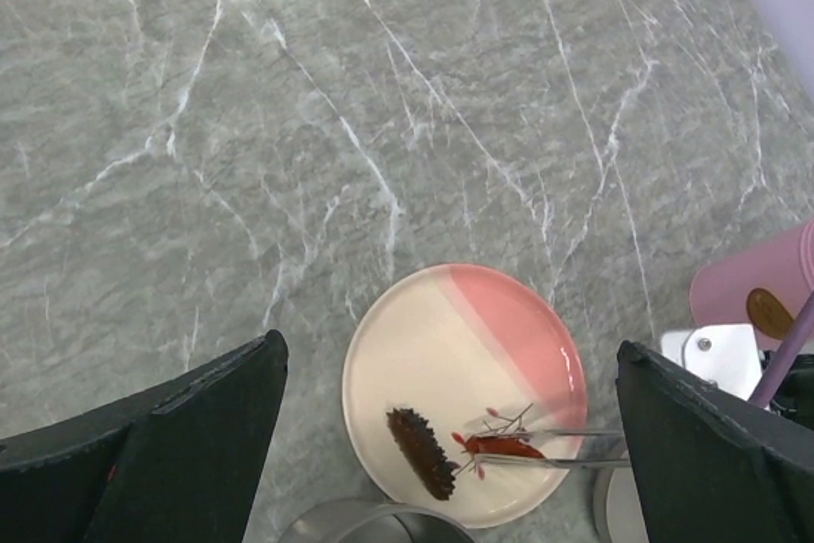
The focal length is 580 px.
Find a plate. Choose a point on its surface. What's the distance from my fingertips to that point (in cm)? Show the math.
Where the fingertips would meet: pixel (449, 351), depth ≈ 14.9 cm
Plate: pixel (460, 344), depth ≈ 48.0 cm
Ahead = object depth - fingertip depth = 48.0 - 14.9 = 33.1 cm
Right of the fingertips ≈ -0.4 cm
Down from the fingertips ≈ 3.4 cm
Total distance = √(ahead² + right² + down²) = √(33.1² + (-0.4)² + 3.4²) = 33.3 cm
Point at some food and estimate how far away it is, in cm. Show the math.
Pixel: (409, 428)
Edge pixels: (397, 410), (451, 493)
Size in the image = √((451 - 397)² + (493 - 410)²) = 99 px
Actual size ≈ 7.2 cm
Distance from the camera = focal length · actual size / size in the image = 580 · 7.2 / 99 = 42.2 cm
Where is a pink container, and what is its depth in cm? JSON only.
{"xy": [786, 264], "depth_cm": 49.8}
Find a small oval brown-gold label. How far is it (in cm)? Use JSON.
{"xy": [773, 319], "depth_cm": 51.9}
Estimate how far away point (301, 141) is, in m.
0.49
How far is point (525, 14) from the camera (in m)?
0.64
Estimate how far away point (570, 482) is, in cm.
48.8
